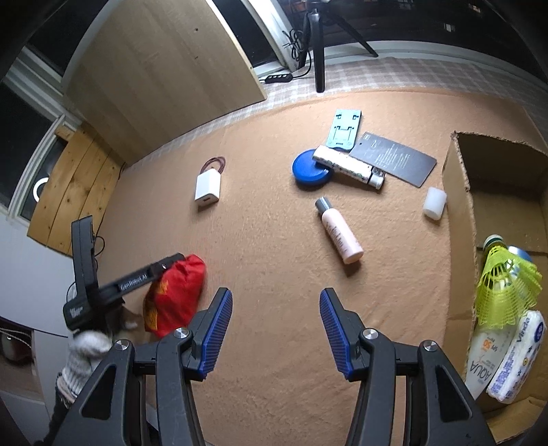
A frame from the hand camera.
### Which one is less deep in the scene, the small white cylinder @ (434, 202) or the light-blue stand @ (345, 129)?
the small white cylinder

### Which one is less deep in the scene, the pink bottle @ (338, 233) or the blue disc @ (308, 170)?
the pink bottle

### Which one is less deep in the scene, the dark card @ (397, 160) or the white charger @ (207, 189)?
the dark card

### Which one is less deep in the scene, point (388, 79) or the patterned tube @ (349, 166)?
the patterned tube @ (349, 166)

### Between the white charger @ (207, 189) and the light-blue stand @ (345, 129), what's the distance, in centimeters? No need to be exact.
22cm

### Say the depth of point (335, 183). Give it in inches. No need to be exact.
9in

